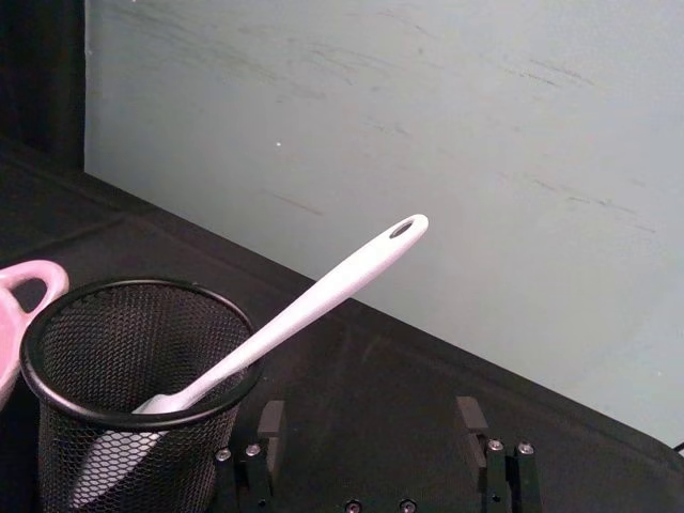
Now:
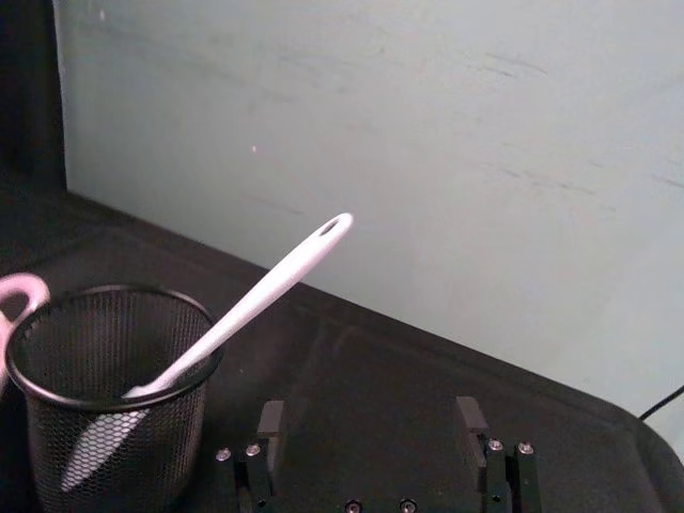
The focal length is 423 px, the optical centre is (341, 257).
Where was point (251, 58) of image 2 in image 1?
[283, 51]
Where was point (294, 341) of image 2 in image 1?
[319, 349]
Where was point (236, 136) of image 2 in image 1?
[261, 130]
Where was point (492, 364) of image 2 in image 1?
[526, 388]
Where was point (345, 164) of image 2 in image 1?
[372, 166]
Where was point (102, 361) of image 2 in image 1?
[122, 362]
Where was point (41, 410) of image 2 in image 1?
[58, 422]
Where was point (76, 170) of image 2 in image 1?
[94, 155]
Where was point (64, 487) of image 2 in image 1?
[74, 508]
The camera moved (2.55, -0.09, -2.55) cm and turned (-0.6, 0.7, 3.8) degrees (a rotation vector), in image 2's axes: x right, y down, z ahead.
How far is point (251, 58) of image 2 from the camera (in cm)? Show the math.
In image 1: (283, 51)
Lens distortion: small
Without the rotation = (283, 51) rotated by (0.6, -0.7, -3.8) degrees = (264, 50)
Parallax in x = 264 - 251 = 13 px
Pixels from centre = 264 - 341 = -77 px
Depth = (focal length * move right - pixels from centre * move ahead) / parallax = (423 * 2.55 - (-77) * (-2.55)) / 13 = (1078.65 - 196.35) / 13 = 882.3 / 13 = 67.9 cm
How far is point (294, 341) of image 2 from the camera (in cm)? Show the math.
In image 1: (319, 349)
Lens distortion: small
Without the rotation = (319, 349) rotated by (0.6, -0.7, -3.8) degrees = (320, 346)
Parallax in x = 320 - 294 = 26 px
Pixels from centre = 320 - 341 = -21 px
Depth = (focal length * move right - pixels from centre * move ahead) / parallax = (423 * 2.55 - (-21) * (-2.55)) / 26 = (1078.65 - 53.55) / 26 = 1025.1 / 26 = 39.4 cm
